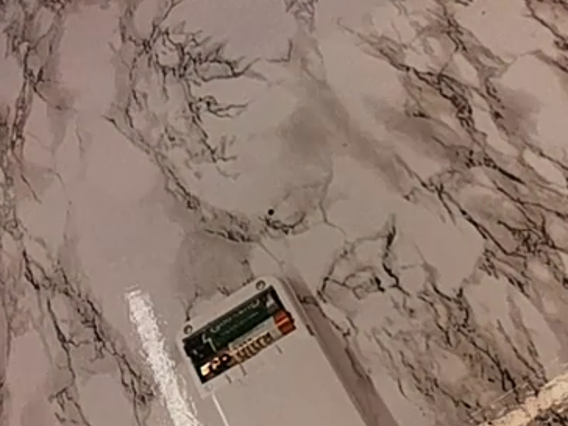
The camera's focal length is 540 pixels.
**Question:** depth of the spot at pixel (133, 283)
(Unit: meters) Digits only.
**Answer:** 0.254

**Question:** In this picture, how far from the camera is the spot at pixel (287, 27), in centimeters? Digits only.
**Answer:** 29.9

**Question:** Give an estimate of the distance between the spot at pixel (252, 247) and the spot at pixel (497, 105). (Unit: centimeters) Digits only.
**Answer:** 13.2

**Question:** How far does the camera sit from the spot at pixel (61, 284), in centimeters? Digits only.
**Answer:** 26.8

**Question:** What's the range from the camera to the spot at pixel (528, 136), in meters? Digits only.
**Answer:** 0.225

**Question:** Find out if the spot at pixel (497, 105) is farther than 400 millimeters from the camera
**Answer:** No

